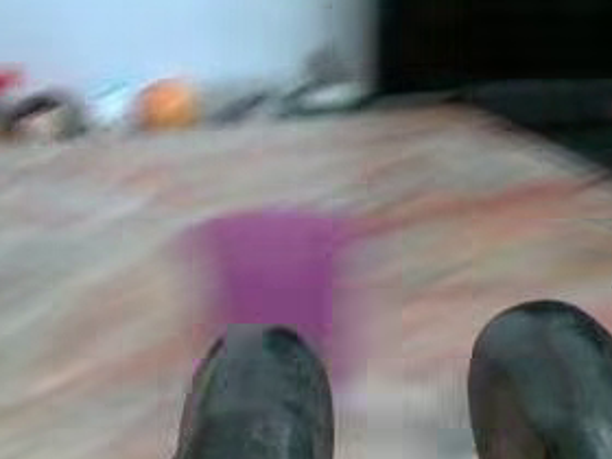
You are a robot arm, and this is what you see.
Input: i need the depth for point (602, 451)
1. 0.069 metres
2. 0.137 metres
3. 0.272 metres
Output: 1. 0.069 metres
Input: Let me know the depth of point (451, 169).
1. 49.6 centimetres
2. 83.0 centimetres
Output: 2. 83.0 centimetres
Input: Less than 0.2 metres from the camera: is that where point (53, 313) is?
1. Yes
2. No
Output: 2. No
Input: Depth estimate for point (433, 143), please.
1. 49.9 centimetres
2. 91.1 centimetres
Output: 2. 91.1 centimetres
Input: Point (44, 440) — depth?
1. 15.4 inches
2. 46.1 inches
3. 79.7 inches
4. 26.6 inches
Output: 1. 15.4 inches
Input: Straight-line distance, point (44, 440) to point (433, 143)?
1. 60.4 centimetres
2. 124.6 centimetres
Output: 1. 60.4 centimetres
